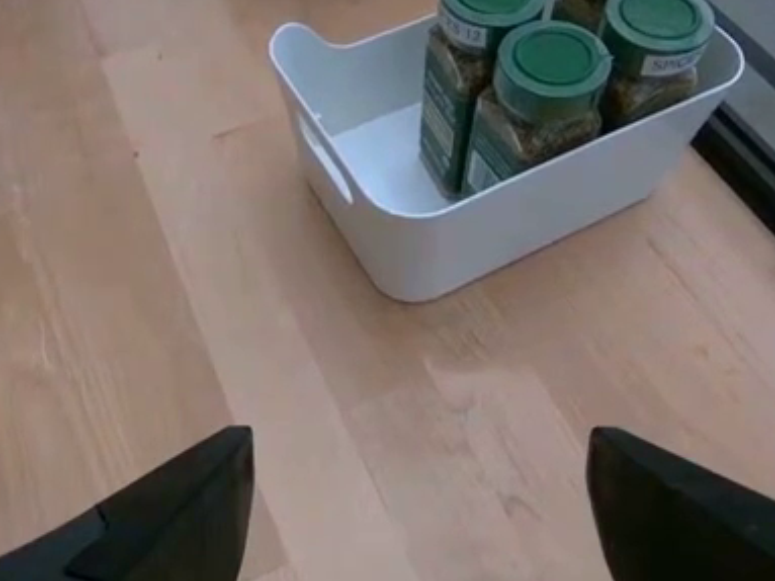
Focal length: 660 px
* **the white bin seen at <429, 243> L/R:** right
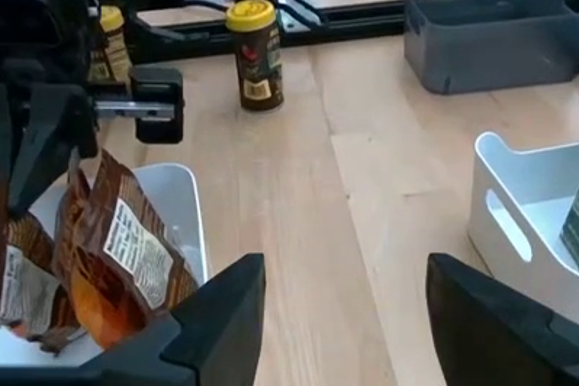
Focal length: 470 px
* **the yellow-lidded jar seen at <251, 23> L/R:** left
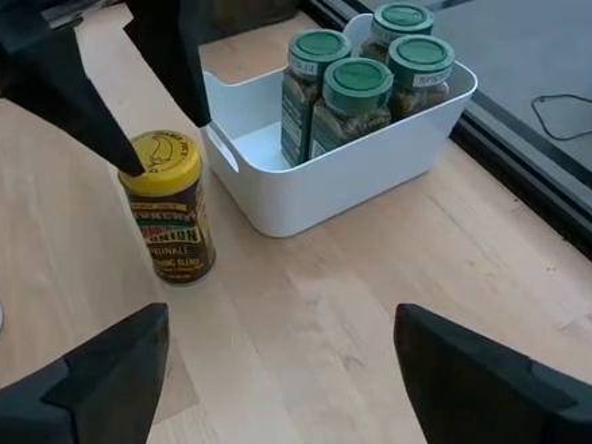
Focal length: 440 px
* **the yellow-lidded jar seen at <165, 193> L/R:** left
